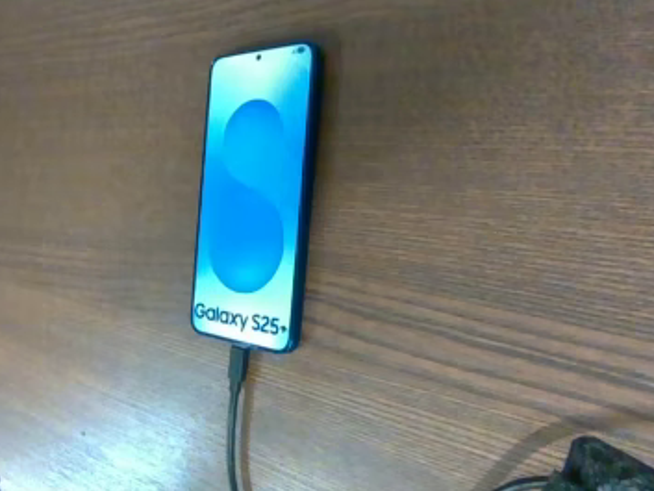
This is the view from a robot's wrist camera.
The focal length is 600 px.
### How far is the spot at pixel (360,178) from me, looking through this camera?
29.3 centimeters

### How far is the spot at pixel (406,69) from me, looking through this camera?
28.1 centimeters

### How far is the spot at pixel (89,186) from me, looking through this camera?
41.3 centimeters

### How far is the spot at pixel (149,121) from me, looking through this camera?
38.1 centimeters

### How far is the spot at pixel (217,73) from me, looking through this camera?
33.6 centimeters

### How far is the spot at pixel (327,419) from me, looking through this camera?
29.8 centimeters

